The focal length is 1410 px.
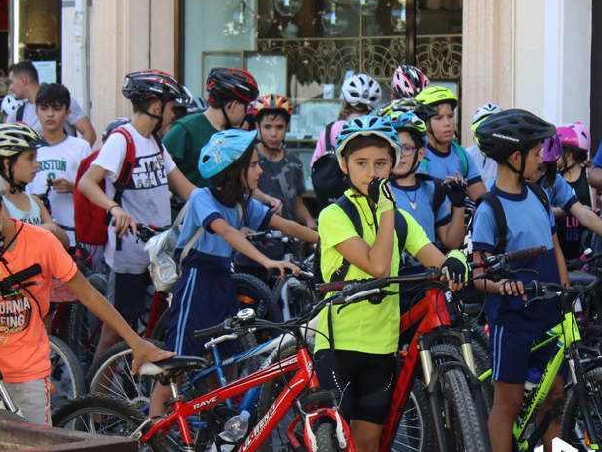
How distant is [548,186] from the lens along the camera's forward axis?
7.79m

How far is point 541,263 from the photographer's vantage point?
21.5ft

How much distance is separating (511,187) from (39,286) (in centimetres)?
219

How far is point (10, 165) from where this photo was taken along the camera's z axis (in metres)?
7.42

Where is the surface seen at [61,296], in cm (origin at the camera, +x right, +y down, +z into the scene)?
(-144, 43, 848)

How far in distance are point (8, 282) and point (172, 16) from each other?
343 inches

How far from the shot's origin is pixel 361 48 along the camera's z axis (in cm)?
1293

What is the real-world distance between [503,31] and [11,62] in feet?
19.1

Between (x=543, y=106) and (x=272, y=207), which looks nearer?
(x=272, y=207)

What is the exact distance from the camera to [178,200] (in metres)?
9.88

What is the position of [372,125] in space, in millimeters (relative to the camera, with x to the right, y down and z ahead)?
(287, -404, 5652)

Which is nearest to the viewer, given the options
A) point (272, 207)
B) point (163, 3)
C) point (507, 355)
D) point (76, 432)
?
point (76, 432)

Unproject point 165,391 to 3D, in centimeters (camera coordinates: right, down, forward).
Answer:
(-61, 74, 635)

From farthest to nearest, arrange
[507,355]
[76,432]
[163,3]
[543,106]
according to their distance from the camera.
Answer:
[163,3], [543,106], [507,355], [76,432]

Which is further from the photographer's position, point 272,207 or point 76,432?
point 272,207

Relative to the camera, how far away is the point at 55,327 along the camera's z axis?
918cm

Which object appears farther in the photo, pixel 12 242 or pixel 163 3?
pixel 163 3

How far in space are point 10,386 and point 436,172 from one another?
3.43m

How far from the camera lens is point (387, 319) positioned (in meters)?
5.58

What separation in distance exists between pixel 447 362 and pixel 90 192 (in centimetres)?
326

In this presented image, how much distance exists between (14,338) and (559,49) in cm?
653

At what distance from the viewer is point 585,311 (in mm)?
7749

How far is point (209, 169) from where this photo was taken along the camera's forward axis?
683 centimetres
